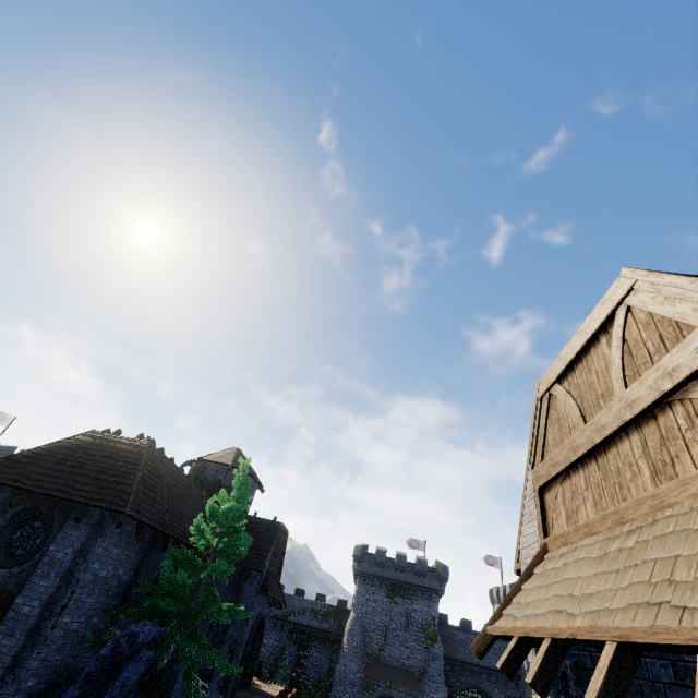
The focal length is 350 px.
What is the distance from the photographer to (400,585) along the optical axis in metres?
42.3

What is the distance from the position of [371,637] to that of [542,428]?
4516cm

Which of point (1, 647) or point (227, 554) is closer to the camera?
point (1, 647)

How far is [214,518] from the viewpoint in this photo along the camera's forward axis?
15.4 m

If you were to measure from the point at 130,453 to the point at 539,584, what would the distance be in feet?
52.6

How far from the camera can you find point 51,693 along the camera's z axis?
34.0 feet

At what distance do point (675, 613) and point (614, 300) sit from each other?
3.90m

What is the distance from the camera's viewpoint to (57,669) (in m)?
11.1

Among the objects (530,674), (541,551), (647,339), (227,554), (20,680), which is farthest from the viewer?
(227,554)

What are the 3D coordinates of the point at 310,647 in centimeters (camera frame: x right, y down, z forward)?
(-459, 3539, 4141)

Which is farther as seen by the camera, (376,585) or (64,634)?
(376,585)

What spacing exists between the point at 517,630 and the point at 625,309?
4674 millimetres

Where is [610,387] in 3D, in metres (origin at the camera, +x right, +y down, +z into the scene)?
(3.76, 0.56, 5.02)

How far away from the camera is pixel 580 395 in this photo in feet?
18.9

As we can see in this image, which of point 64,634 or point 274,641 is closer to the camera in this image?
point 64,634

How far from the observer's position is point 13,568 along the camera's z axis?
1177 centimetres

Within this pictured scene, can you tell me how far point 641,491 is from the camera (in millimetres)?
4129

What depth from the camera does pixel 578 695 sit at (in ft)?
14.6

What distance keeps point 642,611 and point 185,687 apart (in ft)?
50.7

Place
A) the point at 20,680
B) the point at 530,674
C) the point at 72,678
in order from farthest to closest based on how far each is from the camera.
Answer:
1. the point at 72,678
2. the point at 20,680
3. the point at 530,674

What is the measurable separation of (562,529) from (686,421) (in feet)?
9.73

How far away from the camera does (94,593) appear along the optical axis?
1216 centimetres

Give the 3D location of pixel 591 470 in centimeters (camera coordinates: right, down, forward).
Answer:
(358, 179, 514)
